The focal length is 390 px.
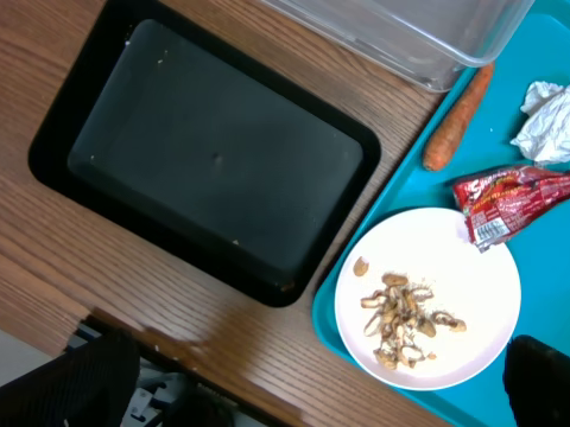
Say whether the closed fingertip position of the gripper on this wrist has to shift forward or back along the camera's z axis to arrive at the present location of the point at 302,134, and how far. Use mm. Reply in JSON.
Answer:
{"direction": "forward", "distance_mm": 279}

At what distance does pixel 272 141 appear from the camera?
14.81 inches

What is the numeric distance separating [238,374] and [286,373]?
0.050 metres

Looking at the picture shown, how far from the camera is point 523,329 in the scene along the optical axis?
1.263 feet

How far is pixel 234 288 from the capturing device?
391 mm

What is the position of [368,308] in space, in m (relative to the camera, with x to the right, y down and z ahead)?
(0.085, 0.097, 0.383)

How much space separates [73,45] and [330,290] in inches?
13.18

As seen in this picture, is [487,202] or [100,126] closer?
[487,202]

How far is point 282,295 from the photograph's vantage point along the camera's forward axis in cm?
39.1

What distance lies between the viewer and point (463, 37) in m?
0.356

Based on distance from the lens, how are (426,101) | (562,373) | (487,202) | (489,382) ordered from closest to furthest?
(562,373) < (487,202) < (426,101) < (489,382)

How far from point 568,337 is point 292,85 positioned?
0.392m

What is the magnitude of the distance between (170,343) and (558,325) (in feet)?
1.339

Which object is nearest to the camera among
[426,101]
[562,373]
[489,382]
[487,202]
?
[562,373]

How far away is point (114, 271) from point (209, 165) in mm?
141

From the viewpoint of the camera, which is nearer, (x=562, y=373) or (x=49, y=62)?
(x=562, y=373)

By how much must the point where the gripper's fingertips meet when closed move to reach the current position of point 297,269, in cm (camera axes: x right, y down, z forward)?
(0.5, 2.3, 29.4)

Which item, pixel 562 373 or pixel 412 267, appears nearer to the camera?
pixel 562 373

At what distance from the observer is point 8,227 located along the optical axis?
396 mm

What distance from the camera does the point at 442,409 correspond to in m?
0.392

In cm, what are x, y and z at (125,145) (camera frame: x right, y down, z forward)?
(-15.1, -6.5, 38.3)

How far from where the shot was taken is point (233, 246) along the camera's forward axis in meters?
0.389

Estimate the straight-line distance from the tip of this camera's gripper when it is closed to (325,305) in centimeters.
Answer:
30.0

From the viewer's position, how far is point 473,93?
1.142 ft

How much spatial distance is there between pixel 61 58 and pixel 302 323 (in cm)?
34.1

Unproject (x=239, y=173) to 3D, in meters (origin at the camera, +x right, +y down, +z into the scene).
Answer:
(-0.043, -0.038, 0.381)

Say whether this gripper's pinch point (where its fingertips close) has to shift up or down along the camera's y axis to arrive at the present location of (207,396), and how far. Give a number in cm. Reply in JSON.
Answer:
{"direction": "down", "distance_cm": 14.4}
